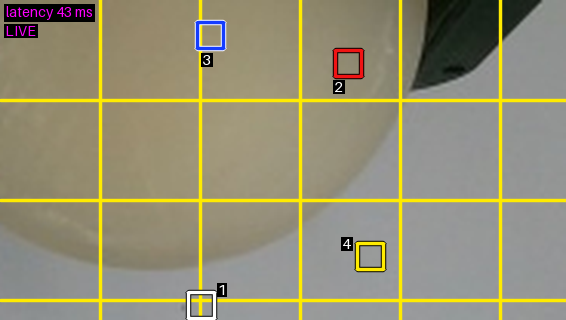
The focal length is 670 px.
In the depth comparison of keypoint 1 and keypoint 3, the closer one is keypoint 3.
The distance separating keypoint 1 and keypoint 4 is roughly 5.1 cm.
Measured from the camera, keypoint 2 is 7.3 cm away.
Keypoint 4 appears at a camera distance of 19.9 cm.
